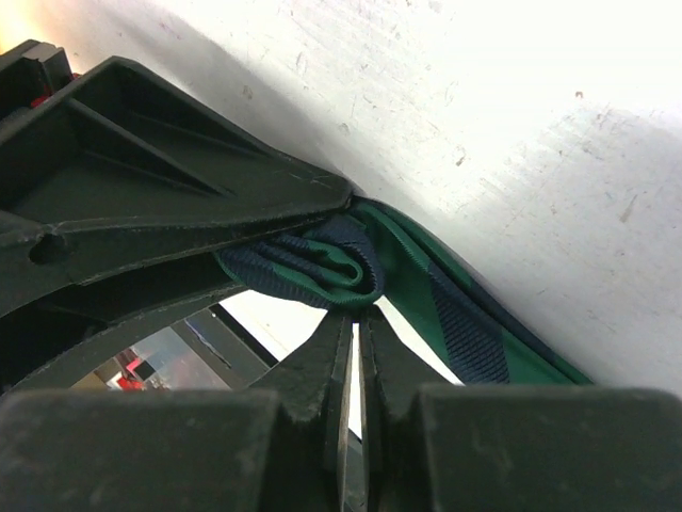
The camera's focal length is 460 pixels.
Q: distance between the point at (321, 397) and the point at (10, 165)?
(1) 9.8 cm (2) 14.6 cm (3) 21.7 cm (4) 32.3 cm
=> 1
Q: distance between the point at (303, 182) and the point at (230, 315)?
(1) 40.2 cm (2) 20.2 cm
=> 2
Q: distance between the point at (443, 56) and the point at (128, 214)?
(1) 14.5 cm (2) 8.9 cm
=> 2
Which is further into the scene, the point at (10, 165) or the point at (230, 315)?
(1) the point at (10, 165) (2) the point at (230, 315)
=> 2
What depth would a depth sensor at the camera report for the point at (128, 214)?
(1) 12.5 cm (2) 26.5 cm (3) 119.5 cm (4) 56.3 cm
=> 1
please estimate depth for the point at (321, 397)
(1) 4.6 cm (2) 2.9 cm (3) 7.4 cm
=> 3
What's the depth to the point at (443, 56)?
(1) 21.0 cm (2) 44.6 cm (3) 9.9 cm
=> 3
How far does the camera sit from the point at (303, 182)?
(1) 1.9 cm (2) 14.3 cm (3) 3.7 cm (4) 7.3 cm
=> 2
